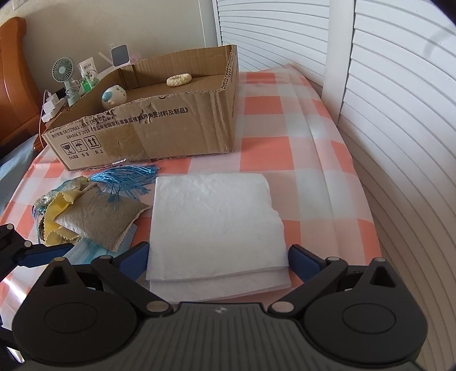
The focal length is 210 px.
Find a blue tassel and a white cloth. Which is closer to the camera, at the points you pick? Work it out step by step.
Blue tassel: at (128, 179), depth ≈ 21.9 cm
White cloth: at (216, 224), depth ≈ 14.6 cm
Comparison: 14.6 < 21.9
Answer: white cloth
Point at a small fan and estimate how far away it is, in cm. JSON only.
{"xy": [64, 67], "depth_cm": 54.1}
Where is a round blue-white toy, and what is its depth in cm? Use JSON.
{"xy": [114, 96], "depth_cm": 29.4}
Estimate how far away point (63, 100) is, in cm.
66.0
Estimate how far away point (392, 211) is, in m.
0.242
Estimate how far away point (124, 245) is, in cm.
16.6
